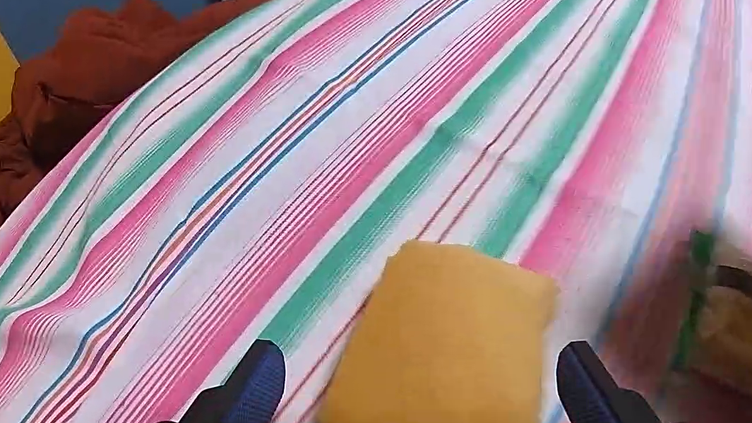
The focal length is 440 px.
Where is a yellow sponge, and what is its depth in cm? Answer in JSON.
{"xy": [435, 380], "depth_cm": 10.9}
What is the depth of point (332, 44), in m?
0.230
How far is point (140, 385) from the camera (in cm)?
12.8
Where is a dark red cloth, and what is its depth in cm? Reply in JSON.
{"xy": [105, 56], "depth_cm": 22.3}
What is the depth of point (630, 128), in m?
0.190
